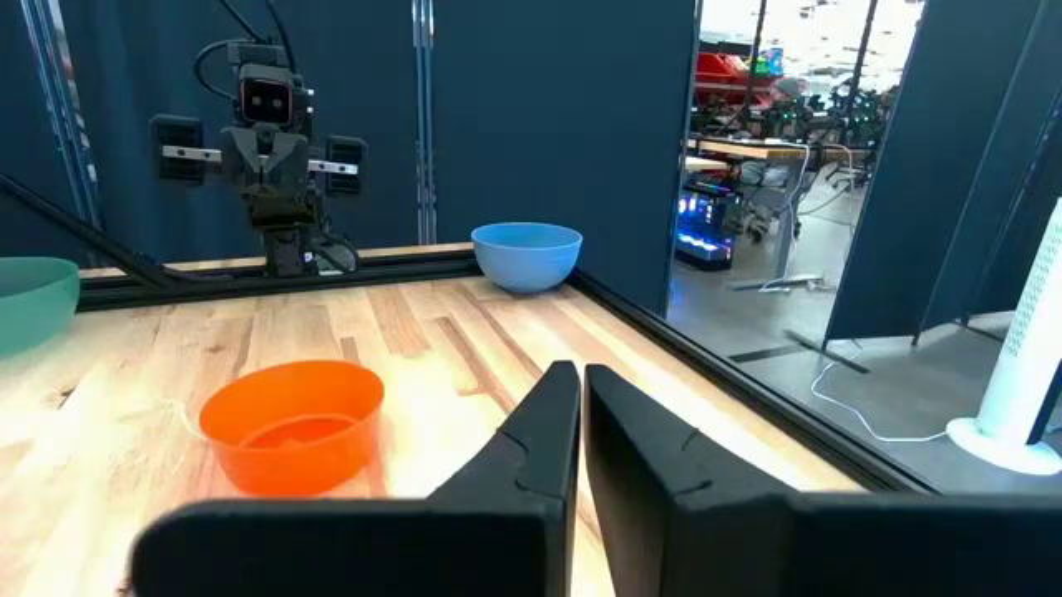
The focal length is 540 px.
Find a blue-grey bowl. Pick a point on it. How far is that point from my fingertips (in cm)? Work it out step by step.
Where the fingertips would meet: at (581, 390), depth ≈ 10.9 cm
Blue-grey bowl: at (525, 251), depth ≈ 71.3 cm
Ahead = object depth - fingertip depth = 71.3 - 10.9 = 60.4 cm
Right of the fingertips ≈ -1.6 cm
Down from the fingertips ≈ -8.1 cm
Straight-line distance = √(ahead² + right² + down²) = √(60.4² + (-1.6)² + (-8.1)²) = 61.0 cm
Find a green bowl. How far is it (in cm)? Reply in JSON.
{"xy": [53, 299], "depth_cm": 54.9}
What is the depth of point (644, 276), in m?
2.110
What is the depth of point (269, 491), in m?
0.343
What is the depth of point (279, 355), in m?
0.549
